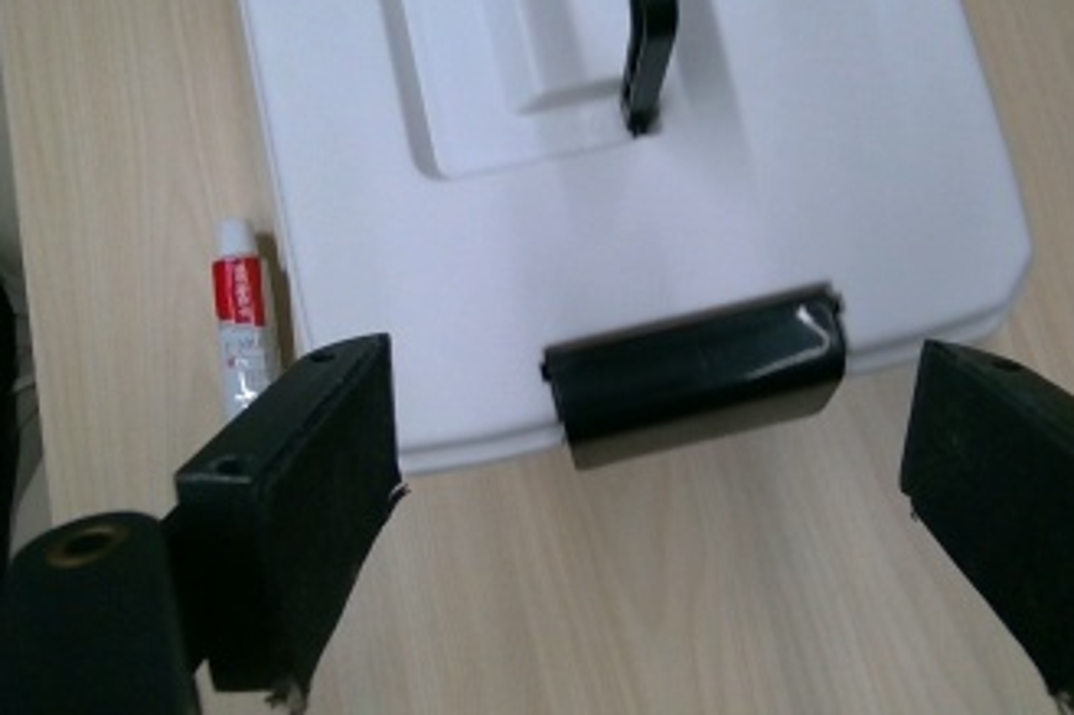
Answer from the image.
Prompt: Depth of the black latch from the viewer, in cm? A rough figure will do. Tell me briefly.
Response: Somewhere near 16 centimetres.

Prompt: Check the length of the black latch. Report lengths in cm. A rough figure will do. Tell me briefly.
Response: 7 centimetres.

